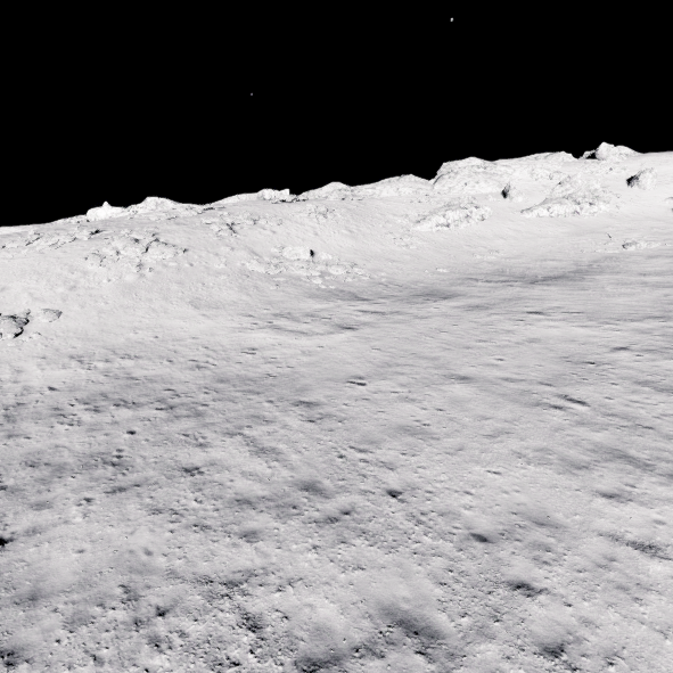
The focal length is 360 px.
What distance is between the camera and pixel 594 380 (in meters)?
14.3

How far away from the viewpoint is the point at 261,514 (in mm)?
8839

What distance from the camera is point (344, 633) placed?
6312 millimetres

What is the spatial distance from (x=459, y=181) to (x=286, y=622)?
6448 cm

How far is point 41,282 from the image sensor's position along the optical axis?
91.2ft

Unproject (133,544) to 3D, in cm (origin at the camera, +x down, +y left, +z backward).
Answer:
(469, 454, -815)

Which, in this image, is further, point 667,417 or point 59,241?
point 59,241

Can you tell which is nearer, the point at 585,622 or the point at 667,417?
the point at 585,622

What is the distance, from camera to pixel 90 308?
81.3 feet

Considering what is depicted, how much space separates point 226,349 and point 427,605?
604 inches

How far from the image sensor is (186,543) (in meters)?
8.12

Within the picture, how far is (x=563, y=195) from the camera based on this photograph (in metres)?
52.7

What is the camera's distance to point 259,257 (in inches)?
1299

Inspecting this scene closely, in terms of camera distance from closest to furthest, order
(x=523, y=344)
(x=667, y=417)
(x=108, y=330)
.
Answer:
(x=667, y=417), (x=523, y=344), (x=108, y=330)

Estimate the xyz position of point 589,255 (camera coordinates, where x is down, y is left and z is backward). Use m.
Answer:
(-8.26, -25.95, -37.03)

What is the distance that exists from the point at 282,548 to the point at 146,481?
4.74m

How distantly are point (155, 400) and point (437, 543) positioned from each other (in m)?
11.8

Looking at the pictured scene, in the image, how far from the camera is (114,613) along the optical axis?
674 cm

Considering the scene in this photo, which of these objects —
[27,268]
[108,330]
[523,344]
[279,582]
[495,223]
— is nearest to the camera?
[279,582]

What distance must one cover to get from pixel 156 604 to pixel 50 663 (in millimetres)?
1614

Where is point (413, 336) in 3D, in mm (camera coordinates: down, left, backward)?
(18, -4167, -19460)

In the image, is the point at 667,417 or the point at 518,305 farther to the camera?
the point at 518,305

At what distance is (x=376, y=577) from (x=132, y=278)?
28446 millimetres
